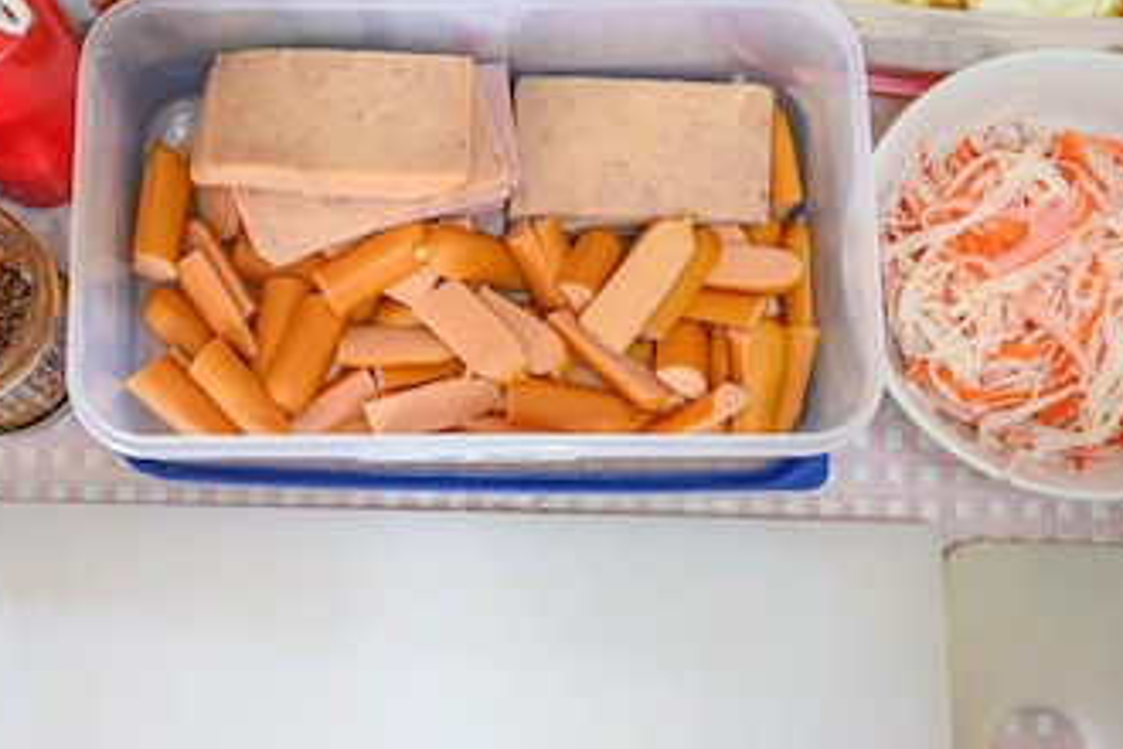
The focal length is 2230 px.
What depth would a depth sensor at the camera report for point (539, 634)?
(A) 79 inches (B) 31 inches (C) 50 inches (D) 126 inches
B
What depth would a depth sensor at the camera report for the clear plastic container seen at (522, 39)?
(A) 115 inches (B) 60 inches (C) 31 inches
C
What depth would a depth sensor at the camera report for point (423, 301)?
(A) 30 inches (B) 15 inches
A
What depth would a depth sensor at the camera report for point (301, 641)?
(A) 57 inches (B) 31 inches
B
